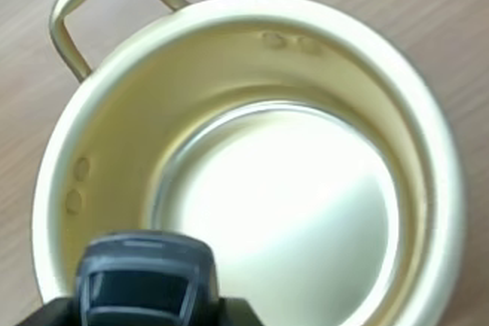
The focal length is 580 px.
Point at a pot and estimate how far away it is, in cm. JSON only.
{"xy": [257, 127], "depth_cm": 28.4}
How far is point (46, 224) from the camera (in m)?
0.24
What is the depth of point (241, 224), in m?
0.28
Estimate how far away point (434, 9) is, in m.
0.27
